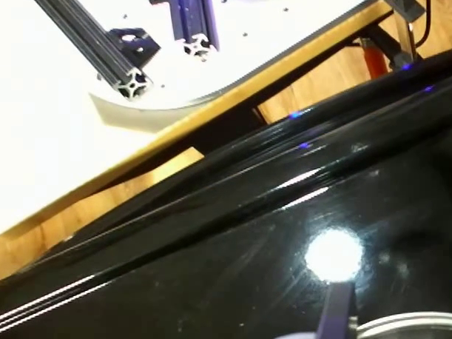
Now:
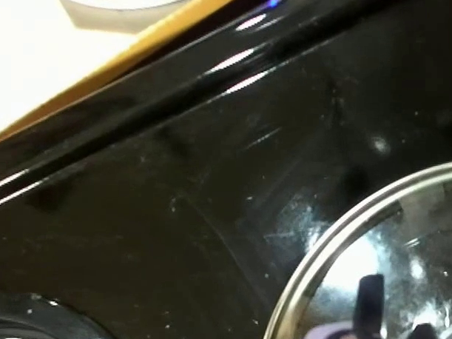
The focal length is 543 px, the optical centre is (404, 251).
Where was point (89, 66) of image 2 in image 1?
[113, 159]
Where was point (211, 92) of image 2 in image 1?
[215, 232]
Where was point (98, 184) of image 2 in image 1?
[120, 303]
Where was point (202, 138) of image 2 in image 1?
[206, 270]
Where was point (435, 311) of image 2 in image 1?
out of view
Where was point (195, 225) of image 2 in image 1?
out of view
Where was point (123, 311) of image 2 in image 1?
out of view
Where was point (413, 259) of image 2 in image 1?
out of view
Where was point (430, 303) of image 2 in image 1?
out of view
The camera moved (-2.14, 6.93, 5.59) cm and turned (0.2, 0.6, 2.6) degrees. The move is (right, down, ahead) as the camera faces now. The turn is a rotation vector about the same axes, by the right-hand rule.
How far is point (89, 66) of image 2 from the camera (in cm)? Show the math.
In image 1: (113, 159)
Lens distortion: small
Corrected for the turn = (113, 159) rotated by (-0.2, -0.6, -2.6) degrees = (102, 174)
Shift in y = 174 − 66 = 108 px
Pixels from centre = 174 − 251 = -77 px
Depth = (focal length × move down − pixels from centre × move ahead) / shift = (543 × 6.93 − (-77) × 5.59) / 108 = (3762.99 − (-430.43)) / 108 = 4193.42 / 108 = 38.8 cm
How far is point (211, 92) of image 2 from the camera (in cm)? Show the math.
In image 1: (215, 232)
Lens distortion: small
Corrected for the turn = (215, 232) rotated by (-0.2, -0.6, -2.6) degrees = (208, 243)
Shift in y = 243 − 92 = 151 px
Pixels from centre = 243 − 251 = -8 px
Depth = (focal length × move down − pixels from centre × move ahead) / shift = (543 × 6.93 − (-8) × 5.59) / 151 = (3762.99 − (-44.72)) / 151 = 3807.71 / 151 = 25.2 cm
